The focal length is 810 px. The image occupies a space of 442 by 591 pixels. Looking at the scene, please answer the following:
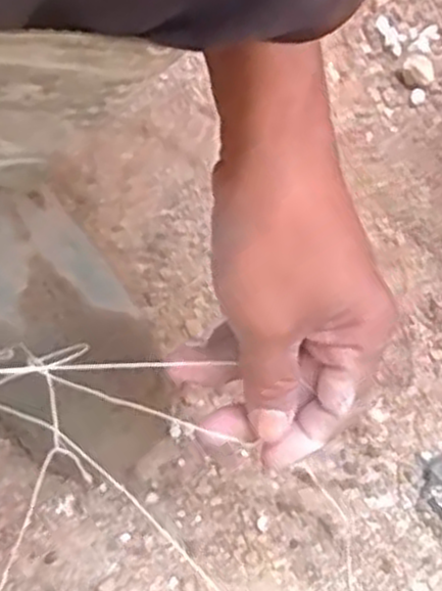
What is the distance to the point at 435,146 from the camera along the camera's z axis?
1.954 ft

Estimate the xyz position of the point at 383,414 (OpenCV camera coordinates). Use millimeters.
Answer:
(99, 73, 495)

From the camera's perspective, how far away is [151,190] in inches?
21.84

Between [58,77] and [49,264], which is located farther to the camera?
[49,264]

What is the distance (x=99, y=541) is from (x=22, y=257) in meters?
0.161

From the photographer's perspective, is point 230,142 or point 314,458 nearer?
point 230,142

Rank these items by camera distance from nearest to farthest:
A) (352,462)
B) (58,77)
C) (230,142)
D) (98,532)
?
1. (58,77)
2. (230,142)
3. (98,532)
4. (352,462)

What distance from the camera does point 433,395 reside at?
507 mm

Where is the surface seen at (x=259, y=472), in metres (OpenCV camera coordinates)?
(0.023, 0.106, 0.478)

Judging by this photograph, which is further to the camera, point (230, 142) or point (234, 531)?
point (234, 531)

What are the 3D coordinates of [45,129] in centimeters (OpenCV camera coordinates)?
(-6.5, -6.1, 30.3)

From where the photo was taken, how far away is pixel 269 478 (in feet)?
1.561

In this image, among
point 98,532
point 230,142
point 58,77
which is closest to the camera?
point 58,77

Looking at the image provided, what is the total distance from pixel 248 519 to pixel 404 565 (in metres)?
0.090

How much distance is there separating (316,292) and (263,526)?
19.2cm

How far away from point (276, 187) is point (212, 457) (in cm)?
22.2

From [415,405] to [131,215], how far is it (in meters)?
0.221

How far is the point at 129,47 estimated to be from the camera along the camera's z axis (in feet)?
0.789

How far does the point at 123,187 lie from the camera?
0.551 metres

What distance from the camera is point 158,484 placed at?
1.508ft

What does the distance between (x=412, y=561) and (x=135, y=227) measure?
0.888 feet

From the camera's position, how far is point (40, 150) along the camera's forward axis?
1.063 feet

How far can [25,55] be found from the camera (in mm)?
238
